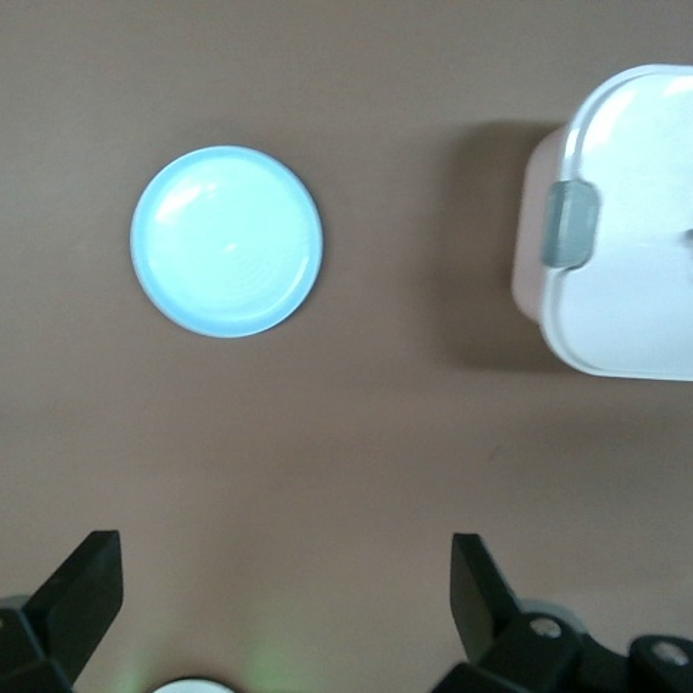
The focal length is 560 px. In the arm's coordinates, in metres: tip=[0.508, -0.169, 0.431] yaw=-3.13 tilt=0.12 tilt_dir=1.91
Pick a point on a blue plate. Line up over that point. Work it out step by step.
Blue plate: at (227, 231)
Where the gripper would land: (294, 330)
Error right in the image ≈ -0.064 m
Error up in the image ≈ 0.104 m
Image right, in the arm's axes = (cos(yaw), sin(yaw)) = (cos(-3.13), sin(-3.13)) = (-1.000, -0.012)
Image up, in the arm's axes = (-sin(yaw), cos(yaw)) = (0.012, -1.000)
Move = error right · image right + error up · image up = -0.064 · (-1.000, -0.012) + 0.104 · (0.012, -1.000) = (0.065, -0.103) m
Target = tip + move = (0.508, -0.169) + (0.065, -0.103) = (0.573, -0.272) m
Distance to move = √(0.065² + (-0.103)²) = 0.122 m
Lined up before the move (within 0.02 m)? 0.122 ≥ 0.02, so no
